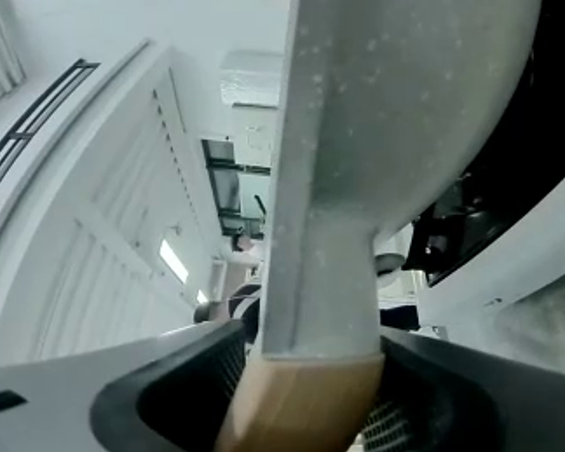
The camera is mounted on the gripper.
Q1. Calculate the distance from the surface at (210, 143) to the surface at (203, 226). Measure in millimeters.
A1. Best guess: 1819 millimeters.

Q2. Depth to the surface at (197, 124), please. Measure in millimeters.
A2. I'd say 3224 millimeters.

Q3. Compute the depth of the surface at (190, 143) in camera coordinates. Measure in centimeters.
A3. Around 352.1 centimeters.

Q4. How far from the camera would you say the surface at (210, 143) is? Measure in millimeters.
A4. Somewhere near 3894 millimeters.

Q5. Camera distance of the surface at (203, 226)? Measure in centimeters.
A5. 512.5 centimeters from the camera.

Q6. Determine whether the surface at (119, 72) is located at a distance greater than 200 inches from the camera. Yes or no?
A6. No

